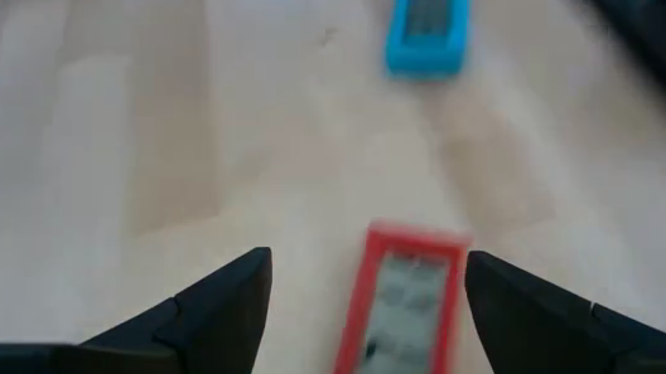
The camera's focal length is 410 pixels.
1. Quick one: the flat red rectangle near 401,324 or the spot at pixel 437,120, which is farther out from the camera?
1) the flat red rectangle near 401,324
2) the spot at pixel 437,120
2
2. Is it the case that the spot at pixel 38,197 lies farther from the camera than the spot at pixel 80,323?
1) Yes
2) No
1
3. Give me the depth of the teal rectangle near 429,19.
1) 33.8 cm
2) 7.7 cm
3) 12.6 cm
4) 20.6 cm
4
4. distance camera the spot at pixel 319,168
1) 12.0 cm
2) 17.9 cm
2
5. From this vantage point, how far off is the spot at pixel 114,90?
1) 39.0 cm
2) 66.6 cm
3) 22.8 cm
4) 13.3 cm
3
